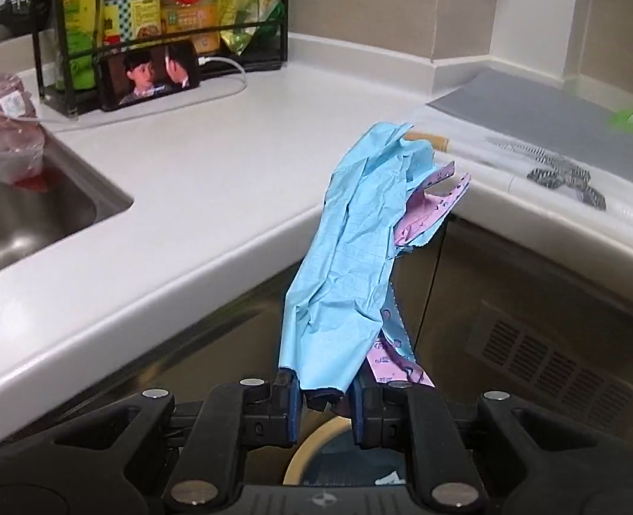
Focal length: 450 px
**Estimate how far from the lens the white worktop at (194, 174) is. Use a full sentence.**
Seen from the camera, the white worktop at (194, 174) lies at a depth of 39.3 centimetres.

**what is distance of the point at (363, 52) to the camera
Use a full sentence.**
Seen from the camera, the point at (363, 52) lies at a depth of 66.9 centimetres.

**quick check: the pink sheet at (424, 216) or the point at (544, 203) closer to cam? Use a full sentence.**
Checking the pink sheet at (424, 216) against the point at (544, 203), the one with less depth is the pink sheet at (424, 216).

